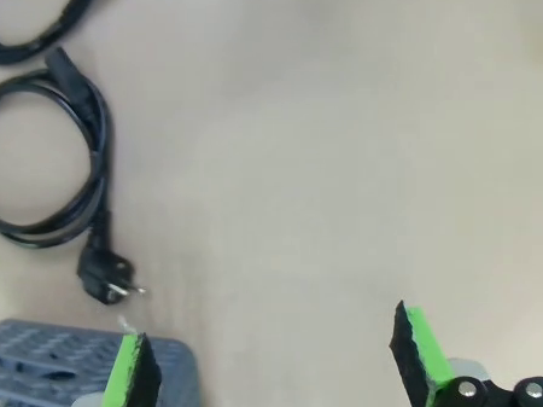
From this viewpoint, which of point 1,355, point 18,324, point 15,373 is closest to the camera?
point 15,373

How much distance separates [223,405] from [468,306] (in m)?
0.208

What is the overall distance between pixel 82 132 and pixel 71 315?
0.501ft

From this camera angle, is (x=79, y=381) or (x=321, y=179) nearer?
(x=79, y=381)

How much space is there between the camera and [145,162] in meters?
0.312

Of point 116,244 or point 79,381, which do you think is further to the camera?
point 116,244

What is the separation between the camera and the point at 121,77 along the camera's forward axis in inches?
12.08

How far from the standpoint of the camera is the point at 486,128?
0.928ft

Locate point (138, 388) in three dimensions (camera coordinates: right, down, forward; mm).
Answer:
(-38, 51, 112)

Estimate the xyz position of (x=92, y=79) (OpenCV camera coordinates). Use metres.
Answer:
(-0.138, -0.096, 0.309)

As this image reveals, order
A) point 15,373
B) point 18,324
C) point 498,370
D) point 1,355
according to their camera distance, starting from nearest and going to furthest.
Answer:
point 15,373, point 1,355, point 498,370, point 18,324

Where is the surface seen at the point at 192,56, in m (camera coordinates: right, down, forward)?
(-0.057, -0.106, 0.300)

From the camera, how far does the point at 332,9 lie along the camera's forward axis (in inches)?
11.26

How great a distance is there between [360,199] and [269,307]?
0.102 m

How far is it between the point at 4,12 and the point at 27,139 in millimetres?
122

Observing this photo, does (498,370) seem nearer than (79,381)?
No

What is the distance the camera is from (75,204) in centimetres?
30.2

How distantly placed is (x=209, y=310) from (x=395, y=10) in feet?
0.845

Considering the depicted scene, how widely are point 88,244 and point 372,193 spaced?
20.9 cm

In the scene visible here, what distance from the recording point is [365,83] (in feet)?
0.950

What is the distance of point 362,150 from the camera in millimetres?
295

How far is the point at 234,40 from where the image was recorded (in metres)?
0.295

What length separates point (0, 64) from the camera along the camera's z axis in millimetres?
310
